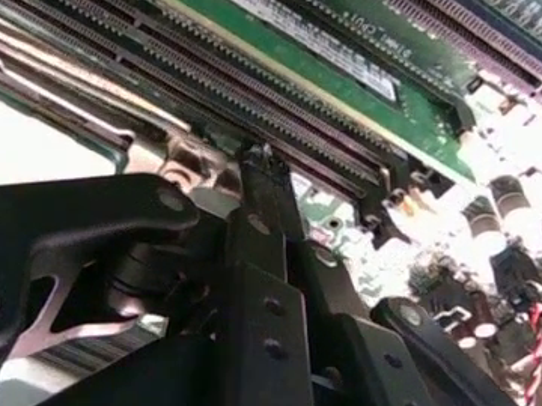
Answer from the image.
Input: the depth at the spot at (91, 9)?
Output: 5.1 inches
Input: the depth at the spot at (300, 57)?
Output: 4.4 inches
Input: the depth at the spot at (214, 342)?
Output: 3.4 inches
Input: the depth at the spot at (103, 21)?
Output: 5.3 inches
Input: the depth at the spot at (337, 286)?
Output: 4.6 inches
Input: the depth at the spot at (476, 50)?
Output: 5.0 inches
